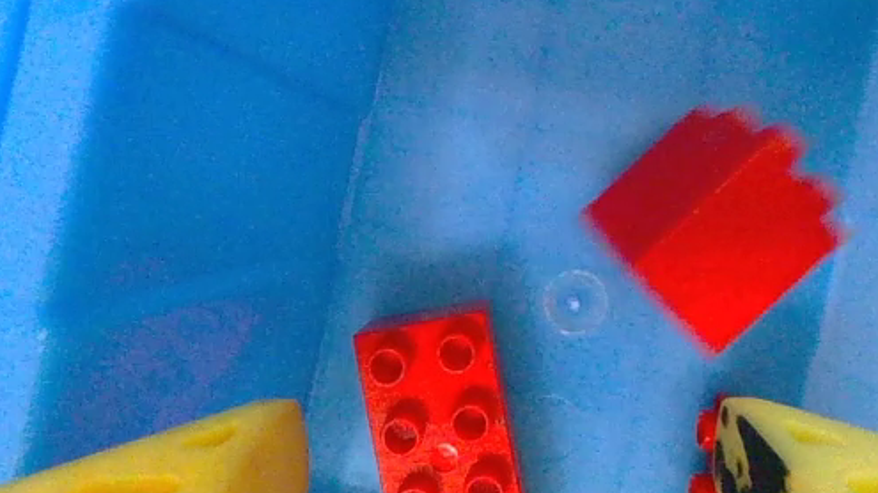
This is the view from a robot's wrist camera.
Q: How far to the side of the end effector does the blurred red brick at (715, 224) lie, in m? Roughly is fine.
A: Estimate: 0.04 metres to the right.
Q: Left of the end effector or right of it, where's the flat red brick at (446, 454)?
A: Left!
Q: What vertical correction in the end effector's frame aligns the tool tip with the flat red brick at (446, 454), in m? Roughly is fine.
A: The gripper should go 0.06 metres down.
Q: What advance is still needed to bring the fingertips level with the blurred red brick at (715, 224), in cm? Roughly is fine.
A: Roughly 4 centimetres ahead of the tips.
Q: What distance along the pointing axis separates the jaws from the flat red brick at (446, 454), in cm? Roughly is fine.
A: I'd say 5 centimetres.
